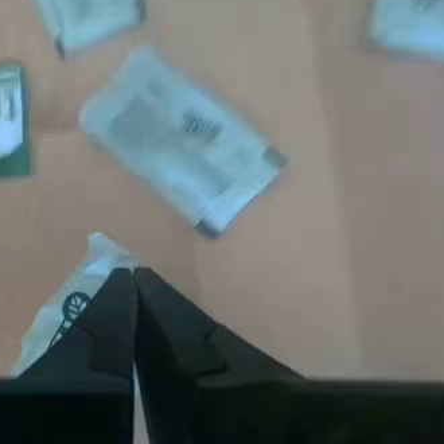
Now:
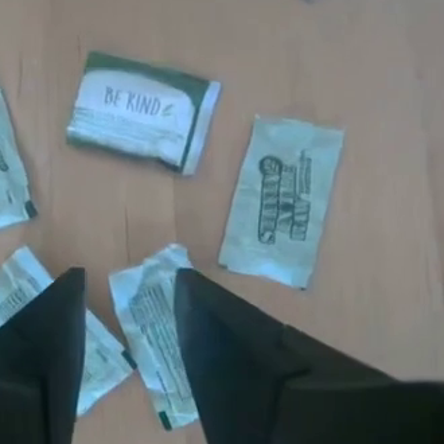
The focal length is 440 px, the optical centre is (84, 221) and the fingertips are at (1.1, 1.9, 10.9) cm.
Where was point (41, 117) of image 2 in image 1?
out of view
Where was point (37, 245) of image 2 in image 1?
[153, 45]
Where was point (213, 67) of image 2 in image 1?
out of view
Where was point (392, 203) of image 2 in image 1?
out of view
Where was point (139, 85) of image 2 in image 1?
out of view
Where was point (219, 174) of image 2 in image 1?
out of view
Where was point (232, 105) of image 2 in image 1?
out of view
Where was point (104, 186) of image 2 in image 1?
out of view
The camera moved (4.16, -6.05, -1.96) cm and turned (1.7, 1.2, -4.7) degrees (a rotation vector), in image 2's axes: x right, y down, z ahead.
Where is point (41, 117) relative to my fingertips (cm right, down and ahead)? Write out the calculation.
Match in image 1: out of view, so can't triangulate
Depth by eye ≈ 17.4 cm
Right of the camera = (x - centre x) * depth / focal length = (41 - 84) * 17.4 / 440 = -1.7 cm
Down from the camera = (y - centre y) * depth / focal length = (117 - 221) * 17.4 / 440 = -4.1 cm
From the fingertips = (right, down, depth) - fingertips = (-1.7, -4.1, 17.4) - (1.1, 1.9, 10.9) = (-2.8, -6.0, 6.5) cm
Would closing now pinch that exact spot? no
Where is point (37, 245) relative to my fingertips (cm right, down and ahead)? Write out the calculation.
Match in image 1: (153, 45)
Lens distortion: small
Without the rotation = (153, 45) rotated by (-1.7, -1.2, 4.7) degrees = (156, 66)
Disparity in y = 66 - 245 = -179 px
Pixels from centre = 66 - 221 = -155 px
Depth = (focal length * move down - pixels from centre * move ahead) / disparity = (440 * (-6.05) - (-155) * (-1.96)) / (-179) = (-2662 - 303.8) / (-179) = -2965.8 / (-179) = 16.6 cm
Right of the camera = (x - centre x) * depth / focal length = (37 - 84) * 16.6 / 440 = -1.8 cm
Down from the camera = (y - centre y) * depth / focal length = (245 - 221) * 16.6 / 440 = 0.9 cm
From the fingertips = (right, down, depth) - fingertips = (-1.8, 0.9, 16.6) - (1.1, 1.9, 10.9) = (-2.9, -1.0, 5.7) cm
Would closing now pinch that exact spot? no
